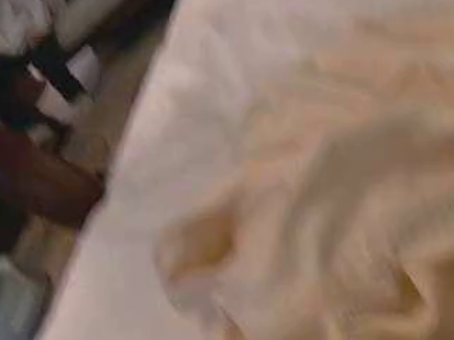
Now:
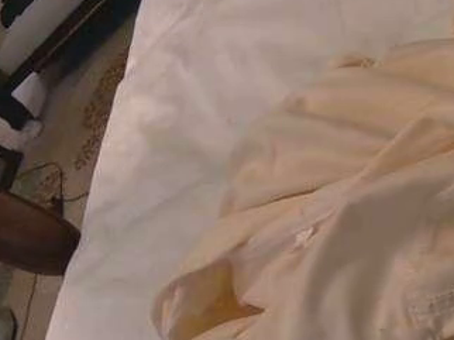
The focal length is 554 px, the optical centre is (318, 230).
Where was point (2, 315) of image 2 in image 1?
[38, 277]
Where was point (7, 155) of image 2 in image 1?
[59, 127]
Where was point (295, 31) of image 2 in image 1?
[324, 4]
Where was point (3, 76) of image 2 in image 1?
[60, 50]
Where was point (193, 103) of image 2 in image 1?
[223, 71]
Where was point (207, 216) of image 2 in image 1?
[222, 175]
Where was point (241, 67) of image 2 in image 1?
[270, 36]
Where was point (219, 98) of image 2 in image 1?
[246, 66]
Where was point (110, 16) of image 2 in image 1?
out of view
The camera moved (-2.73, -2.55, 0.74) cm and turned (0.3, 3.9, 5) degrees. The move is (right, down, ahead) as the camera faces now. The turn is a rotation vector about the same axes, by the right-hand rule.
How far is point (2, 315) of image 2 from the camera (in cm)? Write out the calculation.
In image 1: (38, 277)
Lens distortion: small
Corrected for the turn = (38, 277) rotated by (-0.3, -3.9, -5) degrees = (-6, 309)
Parallax in x = -6 − 2 = -8 px, too small to triangulate
Depth ≈ 227.9 cm
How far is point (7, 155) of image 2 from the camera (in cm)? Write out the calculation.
In image 1: (59, 127)
Lens distortion: small
Corrected for the turn = (59, 127) rotated by (-0.3, -3.9, -5) degrees = (3, 152)
Parallax in x = 3 − 7 = -4 px, too small to triangulate
Depth ≈ 340.4 cm
